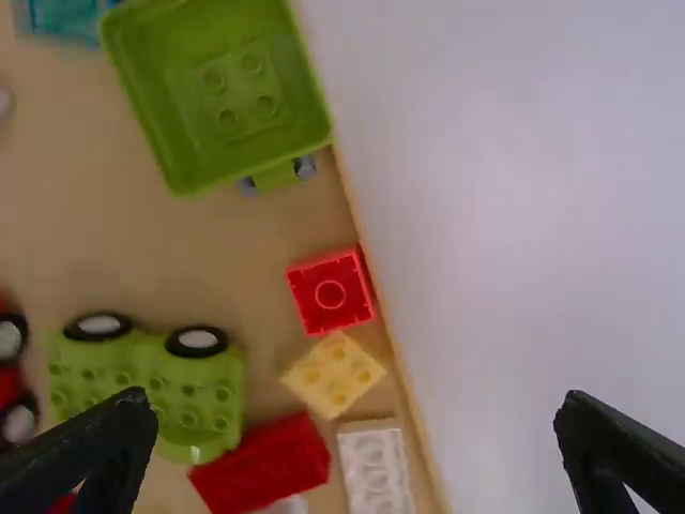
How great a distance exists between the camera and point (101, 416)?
7.7 centimetres

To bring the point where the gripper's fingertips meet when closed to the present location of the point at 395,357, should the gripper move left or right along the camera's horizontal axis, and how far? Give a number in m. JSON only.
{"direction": "right", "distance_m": 0.021}

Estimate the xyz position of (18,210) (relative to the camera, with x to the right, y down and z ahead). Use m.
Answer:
(-0.163, -0.025, 0.202)

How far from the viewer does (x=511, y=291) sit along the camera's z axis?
0.203m

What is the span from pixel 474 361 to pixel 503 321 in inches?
1.00

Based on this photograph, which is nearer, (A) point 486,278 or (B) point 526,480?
(A) point 486,278

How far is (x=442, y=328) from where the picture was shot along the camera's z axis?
8.23 inches

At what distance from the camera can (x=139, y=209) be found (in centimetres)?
19.9

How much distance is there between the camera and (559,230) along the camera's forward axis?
0.194 m

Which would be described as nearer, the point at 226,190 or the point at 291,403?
the point at 226,190

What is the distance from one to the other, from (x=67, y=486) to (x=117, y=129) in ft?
0.551

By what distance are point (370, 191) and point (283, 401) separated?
0.118m

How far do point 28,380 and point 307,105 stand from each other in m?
0.214

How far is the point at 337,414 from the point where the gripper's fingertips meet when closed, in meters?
0.114

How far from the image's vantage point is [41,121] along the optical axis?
0.191 meters

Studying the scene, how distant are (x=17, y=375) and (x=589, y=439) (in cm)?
26.6

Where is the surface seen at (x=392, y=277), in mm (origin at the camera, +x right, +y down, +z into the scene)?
(20, 8, 204)

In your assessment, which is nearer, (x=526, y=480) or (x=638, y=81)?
(x=638, y=81)

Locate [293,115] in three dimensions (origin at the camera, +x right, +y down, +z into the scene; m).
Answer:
(-0.022, -0.056, 0.159)

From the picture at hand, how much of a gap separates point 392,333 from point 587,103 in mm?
134

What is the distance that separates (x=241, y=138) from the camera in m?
0.163

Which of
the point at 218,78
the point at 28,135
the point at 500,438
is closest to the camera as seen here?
the point at 218,78

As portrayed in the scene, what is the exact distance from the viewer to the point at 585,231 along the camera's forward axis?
0.193 meters

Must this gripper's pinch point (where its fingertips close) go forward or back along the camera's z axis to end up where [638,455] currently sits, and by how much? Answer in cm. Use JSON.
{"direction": "back", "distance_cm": 2.6}

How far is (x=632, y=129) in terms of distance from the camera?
181 mm

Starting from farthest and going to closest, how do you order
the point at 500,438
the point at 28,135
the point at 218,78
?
the point at 500,438 → the point at 28,135 → the point at 218,78

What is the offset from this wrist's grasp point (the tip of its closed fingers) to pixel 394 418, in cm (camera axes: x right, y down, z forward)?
(2.1, 4.6, 11.9)
